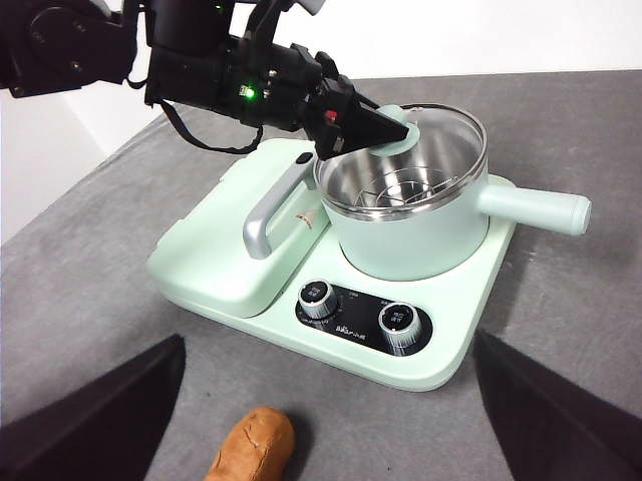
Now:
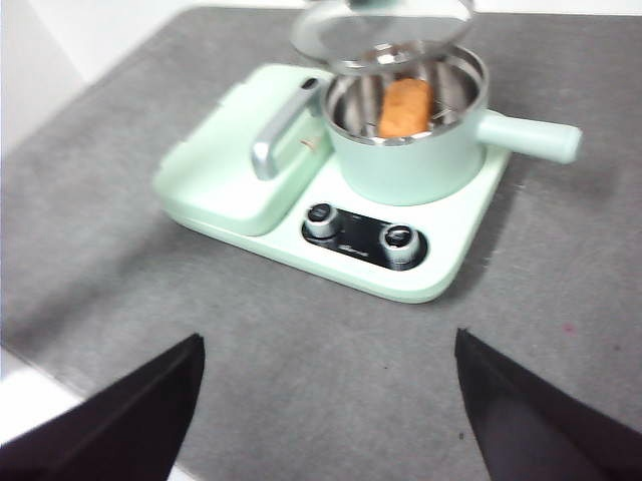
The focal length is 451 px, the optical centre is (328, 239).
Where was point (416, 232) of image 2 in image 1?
[417, 312]
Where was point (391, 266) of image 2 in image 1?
[391, 350]
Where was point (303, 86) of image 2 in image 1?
[298, 161]
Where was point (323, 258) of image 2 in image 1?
[319, 341]
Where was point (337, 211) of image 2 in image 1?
[333, 289]
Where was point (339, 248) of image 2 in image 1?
[336, 329]
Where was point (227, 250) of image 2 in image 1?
[222, 330]
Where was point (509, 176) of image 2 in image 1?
[517, 243]
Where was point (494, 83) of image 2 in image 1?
[497, 145]
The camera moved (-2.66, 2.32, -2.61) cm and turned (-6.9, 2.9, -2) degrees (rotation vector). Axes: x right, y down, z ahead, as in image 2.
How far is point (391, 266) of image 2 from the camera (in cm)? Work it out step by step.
Same point in image 1: (391, 350)
Lens distortion: small
With the camera's turn undone = (391, 350) rotated by (6.9, -2.9, 2) degrees = (364, 295)
Shift in y = 295 - 266 = 29 px
Pixels from centre = 295 - 239 = 56 px
Depth = (focal length * move down - pixels from centre * move ahead) / shift = (451 * 2.32 - 56 * (-2.61)) / 29 = (1046.32 - (-146.16)) / 29 = 1192.48 / 29 = 41.1 cm
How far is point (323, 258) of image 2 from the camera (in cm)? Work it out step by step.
Same point in image 1: (319, 341)
Lens distortion: small
With the camera's turn undone = (319, 341) rotated by (6.9, -2.9, 2) degrees = (294, 285)
Shift in x = 294 - 323 = -29 px
Pixels from centre = 294 - 328 = -34 px
Depth = (focal length * move right - pixels from centre * move ahead) / shift = (451 * (-2.66) - (-34) * (-2.61)) / (-29) = (-1199.66 - 88.74) / (-29) = -1288.4 / (-29) = 44.4 cm
